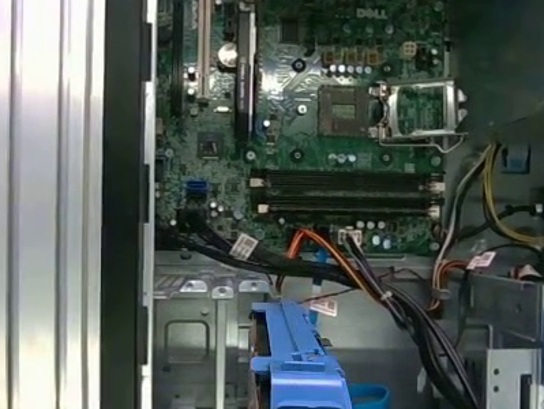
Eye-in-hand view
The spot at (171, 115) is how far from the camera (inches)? 17.5 in
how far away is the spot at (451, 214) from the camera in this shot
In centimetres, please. 46.1 cm
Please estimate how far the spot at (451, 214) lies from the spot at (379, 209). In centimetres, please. 6.3 cm
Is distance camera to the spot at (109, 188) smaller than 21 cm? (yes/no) no
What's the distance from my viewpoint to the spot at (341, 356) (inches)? 18.5 in
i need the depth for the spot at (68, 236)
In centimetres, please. 45.0 cm
